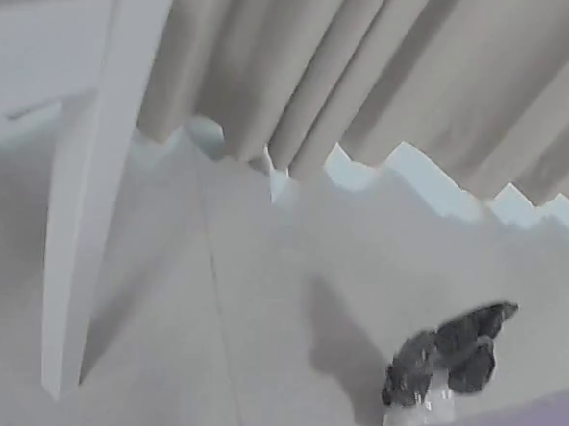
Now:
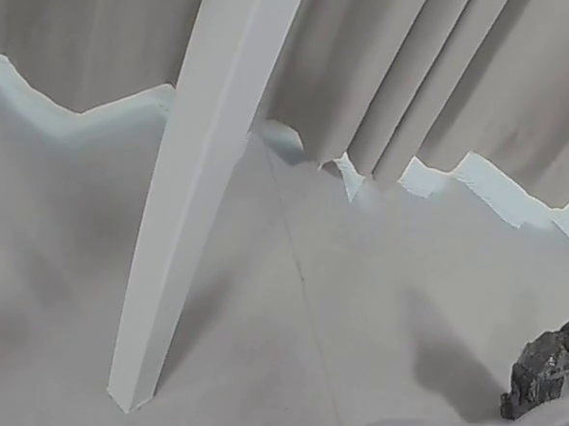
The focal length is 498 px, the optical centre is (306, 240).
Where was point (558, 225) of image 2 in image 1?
[488, 210]
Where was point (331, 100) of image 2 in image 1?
[251, 97]
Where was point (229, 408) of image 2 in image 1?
[141, 393]
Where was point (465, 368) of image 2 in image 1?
[363, 355]
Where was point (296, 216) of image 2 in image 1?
[216, 209]
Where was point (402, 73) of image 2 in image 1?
[315, 78]
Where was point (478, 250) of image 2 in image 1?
[393, 235]
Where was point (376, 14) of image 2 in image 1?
[289, 26]
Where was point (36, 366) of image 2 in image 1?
out of view
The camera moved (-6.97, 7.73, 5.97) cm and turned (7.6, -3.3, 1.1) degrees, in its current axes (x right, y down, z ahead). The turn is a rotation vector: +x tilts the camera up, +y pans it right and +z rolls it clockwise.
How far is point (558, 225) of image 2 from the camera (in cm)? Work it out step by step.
Match in image 1: (488, 210)
Lens distortion: too large to triangulate
Depth by eye ≈ 90.2 cm
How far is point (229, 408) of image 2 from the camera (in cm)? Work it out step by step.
Match in image 1: (141, 393)
Lens distortion: too large to triangulate
Depth by eye ≈ 38.3 cm
